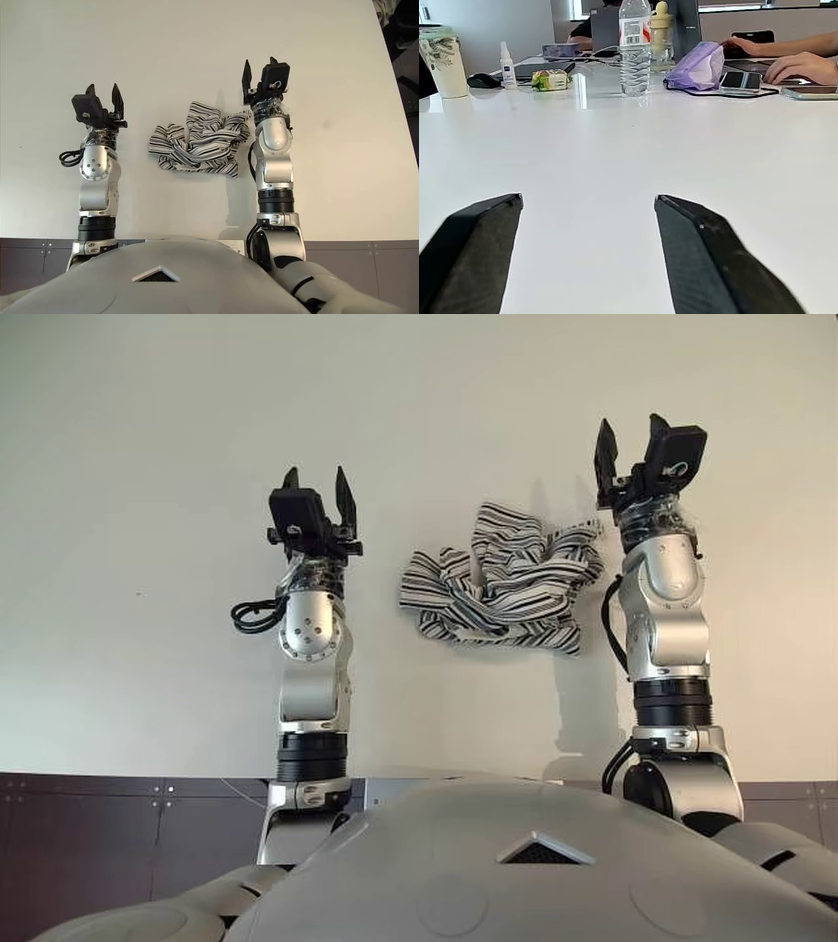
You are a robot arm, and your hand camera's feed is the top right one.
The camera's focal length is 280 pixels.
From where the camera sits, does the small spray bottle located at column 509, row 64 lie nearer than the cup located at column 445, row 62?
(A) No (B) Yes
A

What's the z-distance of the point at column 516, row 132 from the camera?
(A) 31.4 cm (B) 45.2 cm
B

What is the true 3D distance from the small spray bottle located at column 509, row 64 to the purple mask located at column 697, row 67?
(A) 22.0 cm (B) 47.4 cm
B

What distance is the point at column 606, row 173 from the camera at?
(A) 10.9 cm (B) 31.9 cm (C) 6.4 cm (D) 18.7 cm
B

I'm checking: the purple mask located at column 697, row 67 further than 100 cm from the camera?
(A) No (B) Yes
A

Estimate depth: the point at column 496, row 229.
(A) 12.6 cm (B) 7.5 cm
B

